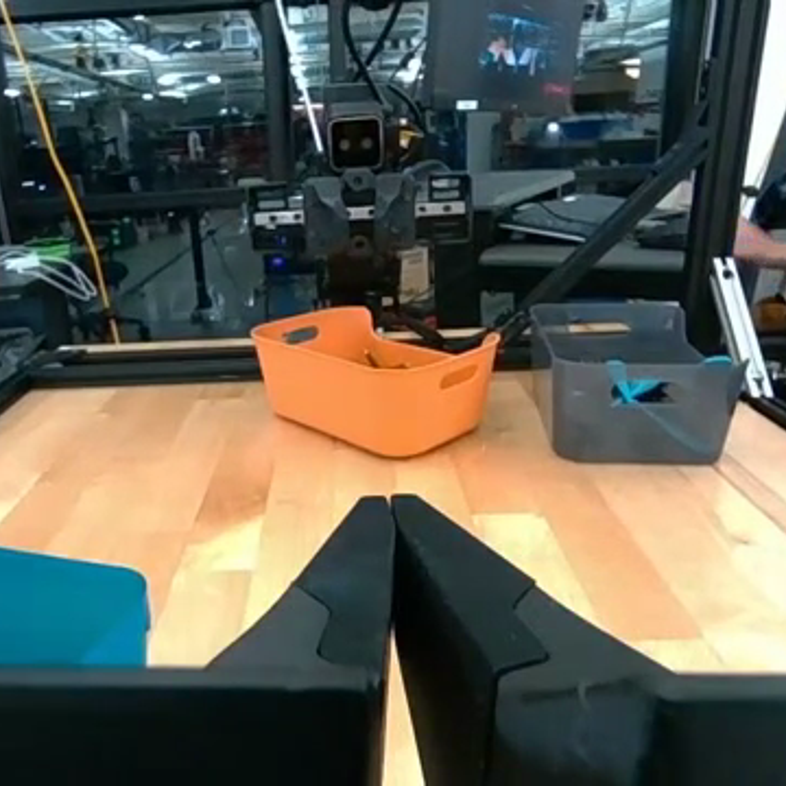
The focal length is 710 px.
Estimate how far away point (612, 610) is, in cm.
37.2
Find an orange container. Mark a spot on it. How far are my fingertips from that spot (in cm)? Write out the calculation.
Where the fingertips would meet: at (384, 523), depth ~ 11.0 cm
Orange container: at (387, 394), depth ~ 53.0 cm
Forward = object depth - fingertip depth = 53.0 - 11.0 = 42.0 cm
Right of the fingertips ~ 4.1 cm
Down from the fingertips ~ -2.4 cm
Distance = sqrt(forward**2 + right**2 + down**2) = sqrt(42.0**2 + 4.1**2 + (-2.4)**2) = 42.3 cm
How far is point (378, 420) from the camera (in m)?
0.545
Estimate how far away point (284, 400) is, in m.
0.636
